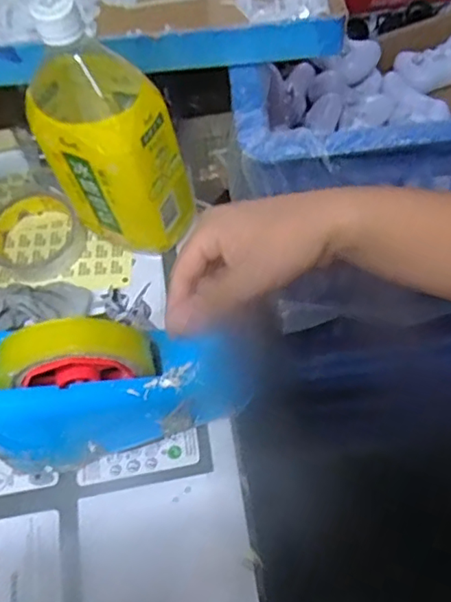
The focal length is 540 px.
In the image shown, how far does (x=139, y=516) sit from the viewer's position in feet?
1.324

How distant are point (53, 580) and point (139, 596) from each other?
0.215 ft

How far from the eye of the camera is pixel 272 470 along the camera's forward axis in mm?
628

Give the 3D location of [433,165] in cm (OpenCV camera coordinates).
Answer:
(18.0, -11.0, 47.4)

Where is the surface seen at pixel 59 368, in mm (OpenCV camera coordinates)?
(-109, 49, 376)

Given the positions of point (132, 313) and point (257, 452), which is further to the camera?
point (257, 452)

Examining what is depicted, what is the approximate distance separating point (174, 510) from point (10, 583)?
0.131 metres

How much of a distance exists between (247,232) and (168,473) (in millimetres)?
198

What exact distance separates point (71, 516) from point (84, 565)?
39 millimetres

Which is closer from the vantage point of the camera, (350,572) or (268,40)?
(268,40)

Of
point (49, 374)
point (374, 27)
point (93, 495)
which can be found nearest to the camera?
point (49, 374)

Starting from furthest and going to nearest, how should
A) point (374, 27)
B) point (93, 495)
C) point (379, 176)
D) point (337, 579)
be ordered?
point (374, 27) → point (337, 579) → point (379, 176) → point (93, 495)

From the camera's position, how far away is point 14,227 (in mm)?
583

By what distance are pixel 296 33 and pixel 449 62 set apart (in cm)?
44.7

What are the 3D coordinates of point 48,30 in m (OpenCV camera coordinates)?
(-0.109, -0.165, 0.406)

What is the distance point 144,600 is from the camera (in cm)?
37.2

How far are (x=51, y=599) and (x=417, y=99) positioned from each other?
0.760 meters

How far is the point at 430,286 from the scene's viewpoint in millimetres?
381

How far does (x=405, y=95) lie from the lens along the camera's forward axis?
2.605ft

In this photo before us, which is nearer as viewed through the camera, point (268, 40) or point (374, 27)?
point (268, 40)

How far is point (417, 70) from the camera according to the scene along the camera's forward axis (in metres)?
0.822

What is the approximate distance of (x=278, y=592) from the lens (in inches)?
22.31

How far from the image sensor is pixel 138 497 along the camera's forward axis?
410 mm
